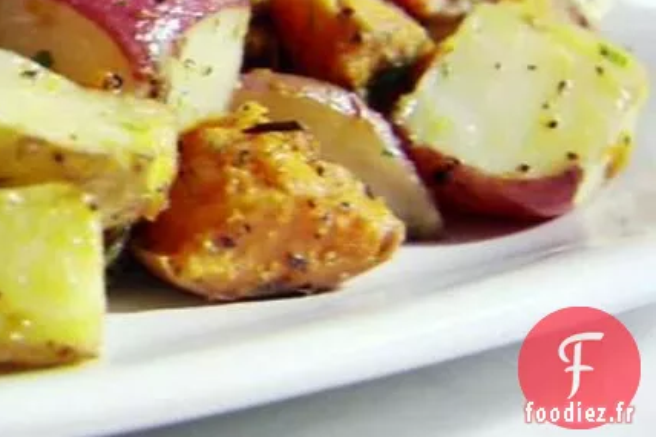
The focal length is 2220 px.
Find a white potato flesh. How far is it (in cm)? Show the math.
Location: (526, 98)
Edges: (406, 95), (639, 108)
Span in the image = √((639 - 406)² + (108 - 95)²) = 233 px
True span ≈ 3.5 cm
Depth = focal length · true span / span in the image = 2220 · 3.5 / 233 = 33.3 cm
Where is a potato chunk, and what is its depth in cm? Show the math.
Location: (264, 213)
Edges: (163, 213), (402, 226)
Span in the image = √((402 - 163)² + (226 - 213)²) = 239 px
True span ≈ 3.2 cm
Depth = focal length · true span / span in the image = 2220 · 3.2 / 239 = 29.7 cm
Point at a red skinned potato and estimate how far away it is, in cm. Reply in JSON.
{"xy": [123, 8], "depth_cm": 29.3}
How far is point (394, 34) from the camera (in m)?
0.337
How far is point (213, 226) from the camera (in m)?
0.291
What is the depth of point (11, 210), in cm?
26.8
